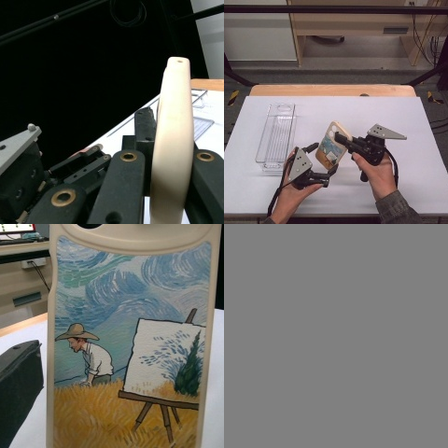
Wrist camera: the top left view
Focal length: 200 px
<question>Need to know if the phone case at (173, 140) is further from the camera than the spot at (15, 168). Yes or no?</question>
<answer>No</answer>
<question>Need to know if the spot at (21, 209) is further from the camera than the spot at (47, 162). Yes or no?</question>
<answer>No</answer>
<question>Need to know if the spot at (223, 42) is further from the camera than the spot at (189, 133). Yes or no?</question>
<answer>Yes</answer>
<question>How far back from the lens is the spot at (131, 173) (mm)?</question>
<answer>65</answer>
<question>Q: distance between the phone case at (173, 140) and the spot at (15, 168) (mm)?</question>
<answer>148</answer>
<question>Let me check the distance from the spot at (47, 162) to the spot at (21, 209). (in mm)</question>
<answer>1104</answer>
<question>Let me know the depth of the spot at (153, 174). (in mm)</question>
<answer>72</answer>
